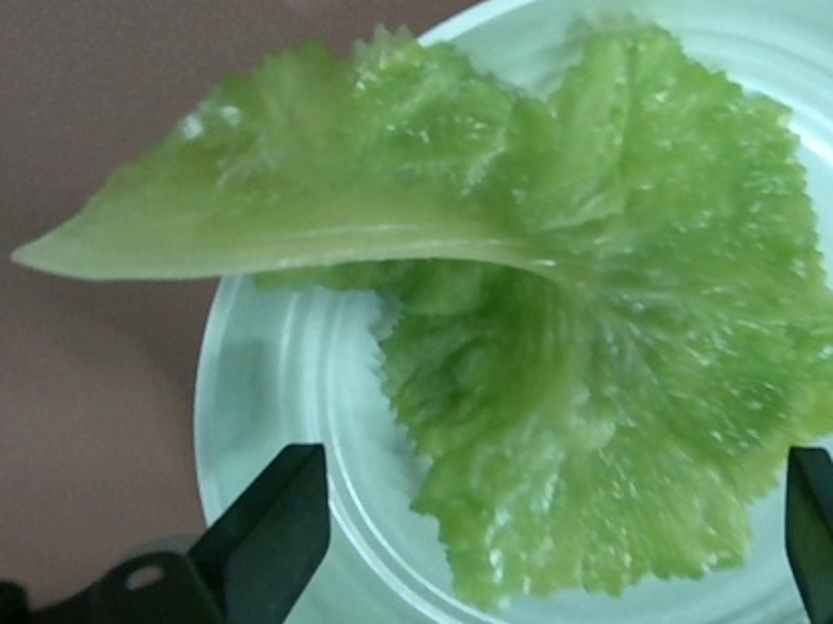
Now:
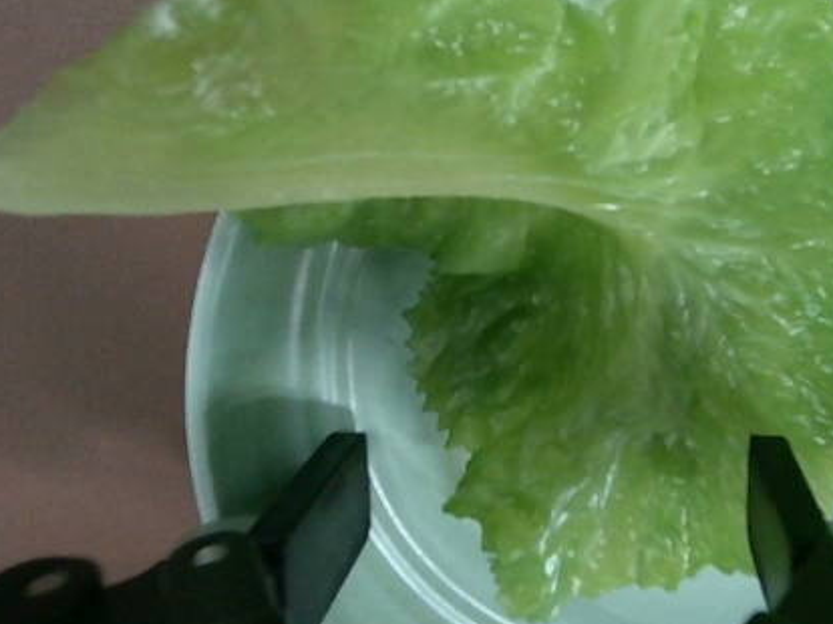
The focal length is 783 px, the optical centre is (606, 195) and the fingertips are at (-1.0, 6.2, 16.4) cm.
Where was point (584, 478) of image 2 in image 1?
[523, 485]
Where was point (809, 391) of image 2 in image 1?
[721, 410]
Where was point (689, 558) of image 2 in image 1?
[630, 566]
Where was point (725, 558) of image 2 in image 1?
[663, 566]
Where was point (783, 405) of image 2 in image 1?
[699, 423]
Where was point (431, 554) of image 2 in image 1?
[395, 545]
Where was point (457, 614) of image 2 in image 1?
[416, 598]
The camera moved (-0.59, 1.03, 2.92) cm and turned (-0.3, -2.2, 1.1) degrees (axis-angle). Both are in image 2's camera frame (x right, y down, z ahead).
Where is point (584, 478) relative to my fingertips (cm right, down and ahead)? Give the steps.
In image 1: (523, 485)
Lens distortion: small
Corrected for the turn = (523, 485) rotated by (0.3, 2.2, -1.1) degrees = (559, 481)
Parallax in x = 559 - 584 = -25 px
Pixels from centre = 559 - 606 = -47 px
Depth = (focal length · move right - pixels from centre · move ahead) / parallax = (783 · (-0.59) - (-47) · 2.92) / (-25) = (-461.97 - (-137.24)) / (-25) = -324.73 / (-25) = 13.0 cm
Right of the camera = (x - centre x) · depth / focal length = (584 - 606) · 13.0 / 783 = -0.4 cm
Down from the camera = (y - centre y) · depth / focal length = (478 - 195) · 13.0 / 783 = 4.7 cm
Offset = (right, down, depth) - fingertips = (-0.4, 4.7, 13.0) - (-1.0, 6.2, 16.4) = (0.6, -1.5, -3.4) cm
Is that point where the fingertips would close? maybe
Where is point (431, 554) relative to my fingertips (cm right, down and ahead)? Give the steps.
In image 1: (395, 545)
Lens distortion: small
Corrected for the turn = (395, 545) rotated by (0.3, 2.2, -1.1) degrees = (434, 541)
Parallax in y = 541 - 554 = -13 px
Pixels from centre = 541 - 195 = 346 px
Depth = (focal length · move down - pixels from centre · move ahead) / parallax = (783 · 1.03 - 346 · 2.92) / (-13) = (806.49 - 1010.32) / (-13) = -203.83 / (-13) = 15.7 cm
Right of the camera = (x - centre x) · depth / focal length = (431 - 606) · 15.7 / 783 = -3.5 cm
Down from the camera = (y - centre y) · depth / focal length = (554 - 195) · 15.7 / 783 = 7.2 cm
Offset = (right, down, depth) - fingertips = (-3.5, 7.2, 15.7) - (-1.0, 6.2, 16.4) = (-2.5, 1.0, -0.7) cm
Is that point where the fingertips would close? maybe
